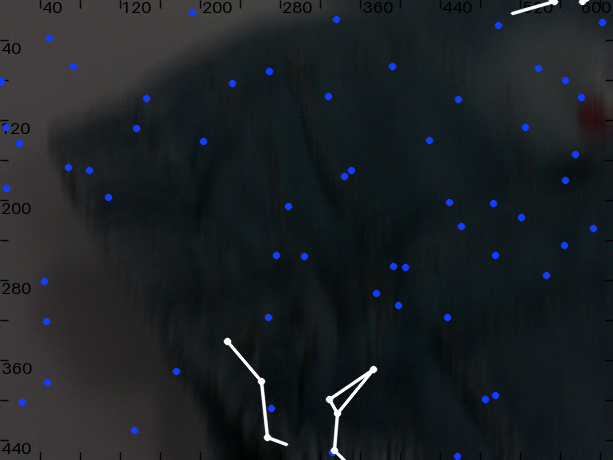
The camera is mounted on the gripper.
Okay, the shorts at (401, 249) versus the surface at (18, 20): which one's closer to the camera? the shorts at (401, 249)
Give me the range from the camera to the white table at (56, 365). 23.2cm
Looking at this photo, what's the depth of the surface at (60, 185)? 26.9cm
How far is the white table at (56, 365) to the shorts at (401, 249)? 14.6cm
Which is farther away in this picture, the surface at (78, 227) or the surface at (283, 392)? the surface at (78, 227)
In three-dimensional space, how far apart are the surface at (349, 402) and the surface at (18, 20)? 25.7cm
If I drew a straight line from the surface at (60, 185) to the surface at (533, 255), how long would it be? 21.7cm
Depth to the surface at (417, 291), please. 24.3cm
